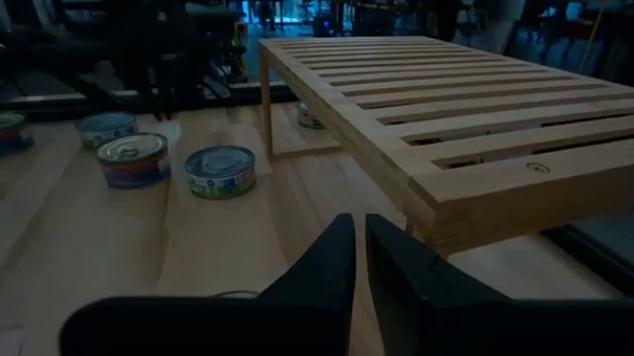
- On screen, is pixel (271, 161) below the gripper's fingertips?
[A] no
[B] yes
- A
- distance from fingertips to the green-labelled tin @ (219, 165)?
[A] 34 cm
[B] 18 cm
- A
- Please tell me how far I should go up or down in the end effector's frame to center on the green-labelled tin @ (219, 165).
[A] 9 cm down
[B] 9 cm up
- A
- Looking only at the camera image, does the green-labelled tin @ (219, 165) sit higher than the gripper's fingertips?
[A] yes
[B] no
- A
